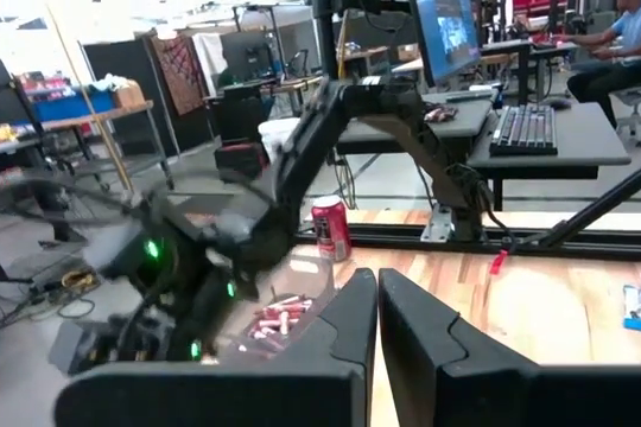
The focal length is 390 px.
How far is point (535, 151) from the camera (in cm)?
93.3
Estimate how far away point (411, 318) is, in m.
0.074
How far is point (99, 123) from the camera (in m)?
3.637
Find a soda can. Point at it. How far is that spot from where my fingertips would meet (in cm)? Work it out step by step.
Where the fingertips would meet: pixel (377, 284), depth ≈ 11.0 cm
Soda can: pixel (332, 225), depth ≈ 73.4 cm
Ahead = object depth - fingertip depth = 73.4 - 11.0 = 62.4 cm
Right of the fingertips ≈ -2.7 cm
Down from the fingertips ≈ -0.2 cm
Distance = √(ahead² + right² + down²) = √(62.4² + (-2.7)² + (-0.2)²) = 62.5 cm
